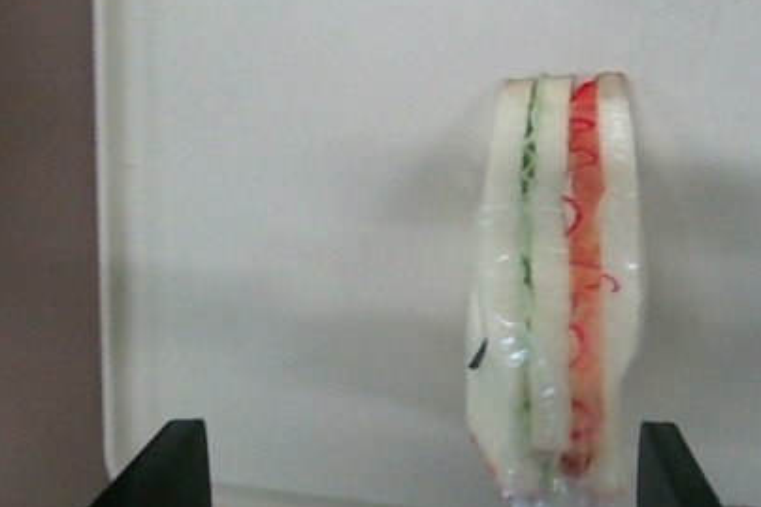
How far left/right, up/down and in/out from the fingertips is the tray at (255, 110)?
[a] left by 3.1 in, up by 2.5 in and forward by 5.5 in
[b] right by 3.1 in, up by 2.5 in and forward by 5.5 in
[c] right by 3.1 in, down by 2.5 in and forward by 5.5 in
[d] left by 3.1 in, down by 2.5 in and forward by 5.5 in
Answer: a
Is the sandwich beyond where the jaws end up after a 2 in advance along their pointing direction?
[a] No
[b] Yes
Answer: b
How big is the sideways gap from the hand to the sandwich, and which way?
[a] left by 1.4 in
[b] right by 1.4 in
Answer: b
